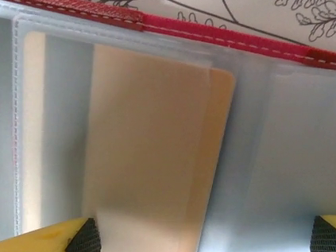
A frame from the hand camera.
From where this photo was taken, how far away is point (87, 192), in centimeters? About 9.4 cm from the camera.
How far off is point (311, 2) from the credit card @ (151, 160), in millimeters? roughly 59 mm
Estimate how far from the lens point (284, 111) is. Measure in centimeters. I'd say 7.6 cm.
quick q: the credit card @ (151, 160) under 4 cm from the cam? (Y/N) N.
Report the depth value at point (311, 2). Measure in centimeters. The camera is 7.4 cm from point (311, 2).
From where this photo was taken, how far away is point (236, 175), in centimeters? Roughly 8.4 cm.
